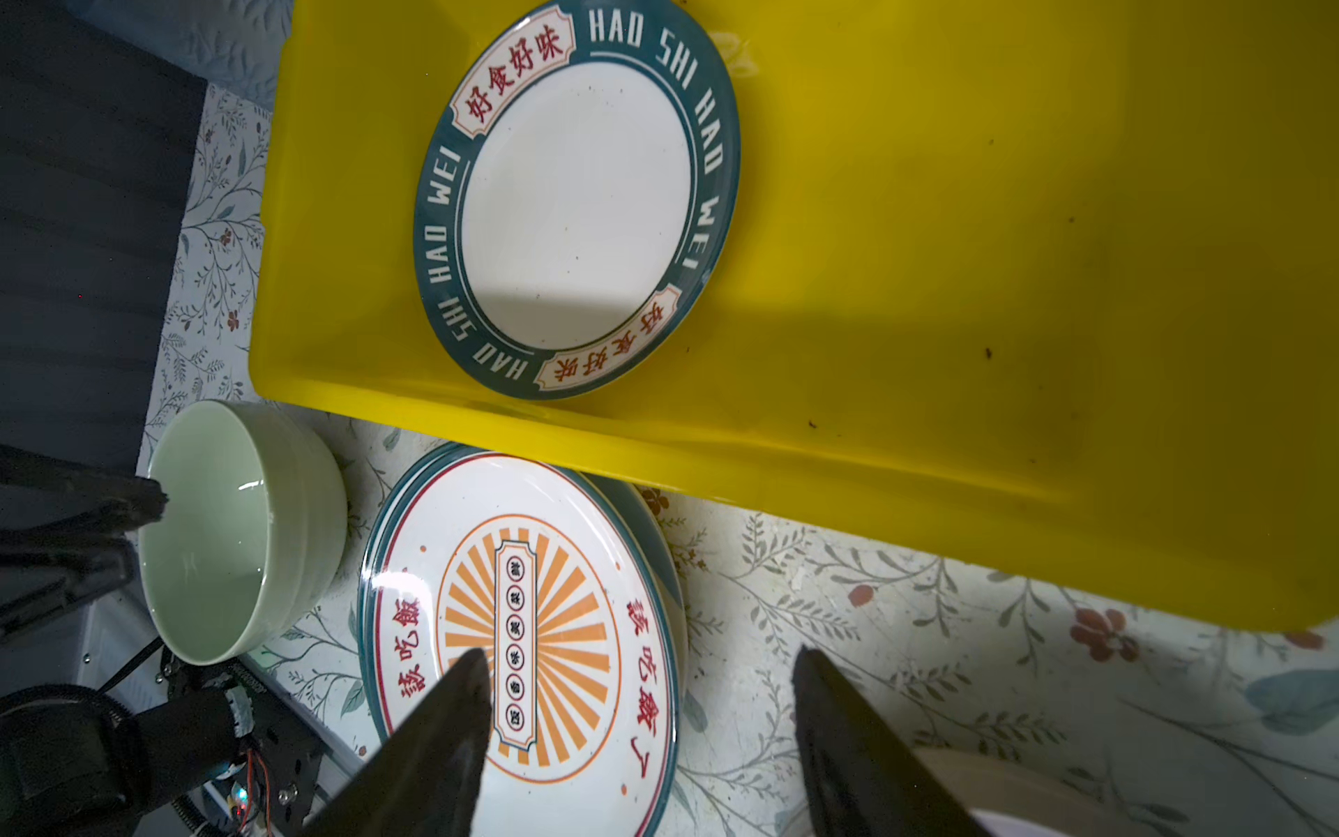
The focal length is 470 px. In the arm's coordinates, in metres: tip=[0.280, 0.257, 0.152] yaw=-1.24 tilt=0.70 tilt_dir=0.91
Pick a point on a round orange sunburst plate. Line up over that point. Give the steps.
Round orange sunburst plate: pixel (504, 565)
Spot straight below the gripper: (764, 553)
Error right in the image ~ -0.134 m
Error up in the image ~ -0.011 m
Image right, in the arm's axes = (cos(yaw), sin(yaw)) = (cos(-1.24), sin(-1.24)) = (0.325, -0.946)
Image up, in the arm's axes = (-sin(yaw), cos(yaw)) = (0.946, 0.325)
Move = error right * image right + error up * image up = -0.134 * (0.325, -0.946) + (-0.011) * (0.946, 0.325) = (-0.054, 0.123) m
New position = tip + move = (0.280, 0.257) + (-0.054, 0.123) = (0.226, 0.380) m
Length of the move = sqrt((-0.054)**2 + 0.123**2) = 0.134 m
Lined up already (within 0.02 m)? 0.134 >= 0.02, so no
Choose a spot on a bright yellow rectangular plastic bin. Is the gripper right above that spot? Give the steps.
Bright yellow rectangular plastic bin: pixel (1001, 356)
Spot straight below the gripper: (764, 553)
Error right in the image ~ 0.094 m
Error up in the image ~ 0.078 m
Image right, in the arm's axes = (cos(yaw), sin(yaw)) = (cos(-1.24), sin(-1.24)) = (0.325, -0.946)
Image up, in the arm's axes = (-sin(yaw), cos(yaw)) = (0.946, 0.325)
Move = error right * image right + error up * image up = 0.094 * (0.325, -0.946) + 0.078 * (0.946, 0.325) = (0.104, -0.064) m
New position = tip + move = (0.280, 0.257) + (0.104, -0.064) = (0.384, 0.193) m
Length of the move = sqrt(0.104**2 + (-0.064)**2) = 0.122 m
Lined up (within 0.02 m)? 0.122 >= 0.02, so no
